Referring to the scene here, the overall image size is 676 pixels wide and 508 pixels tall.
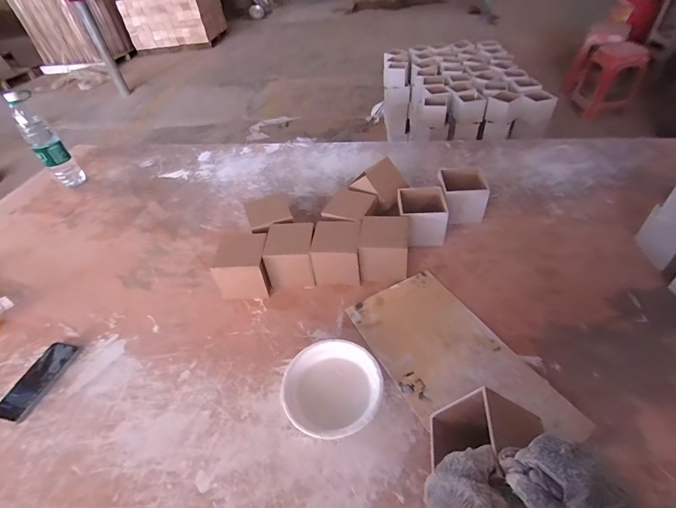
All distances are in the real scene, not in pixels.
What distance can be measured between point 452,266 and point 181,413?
2.123 ft

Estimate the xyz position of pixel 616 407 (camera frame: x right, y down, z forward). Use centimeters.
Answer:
(46.2, 25.5, 56.0)

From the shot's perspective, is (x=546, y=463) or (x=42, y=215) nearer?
(x=546, y=463)

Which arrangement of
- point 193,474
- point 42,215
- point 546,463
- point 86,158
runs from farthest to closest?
1. point 86,158
2. point 42,215
3. point 193,474
4. point 546,463

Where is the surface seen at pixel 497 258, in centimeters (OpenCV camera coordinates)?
(37.9, 1.1, 80.4)

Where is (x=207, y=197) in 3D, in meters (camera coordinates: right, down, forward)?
(-0.448, -0.195, 1.158)

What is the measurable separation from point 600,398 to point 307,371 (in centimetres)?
50.4

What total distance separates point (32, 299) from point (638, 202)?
156.8cm

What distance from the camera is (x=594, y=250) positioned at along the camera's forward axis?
80.1 centimetres

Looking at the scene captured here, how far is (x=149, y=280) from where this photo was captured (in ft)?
2.886

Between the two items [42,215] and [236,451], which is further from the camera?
[42,215]

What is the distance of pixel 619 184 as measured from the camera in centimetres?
92.7

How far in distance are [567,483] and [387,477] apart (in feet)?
0.890

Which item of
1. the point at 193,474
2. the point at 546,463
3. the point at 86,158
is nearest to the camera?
the point at 546,463

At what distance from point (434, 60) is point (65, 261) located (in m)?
2.213

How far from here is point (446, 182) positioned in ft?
3.011

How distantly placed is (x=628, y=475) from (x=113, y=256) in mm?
1203

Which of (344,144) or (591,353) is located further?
(344,144)

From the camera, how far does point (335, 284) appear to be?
2.658ft

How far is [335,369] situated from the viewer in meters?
0.624

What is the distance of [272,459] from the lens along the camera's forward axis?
1.829 feet

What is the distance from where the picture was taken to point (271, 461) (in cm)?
55.5

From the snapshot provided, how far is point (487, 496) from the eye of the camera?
13.98 inches
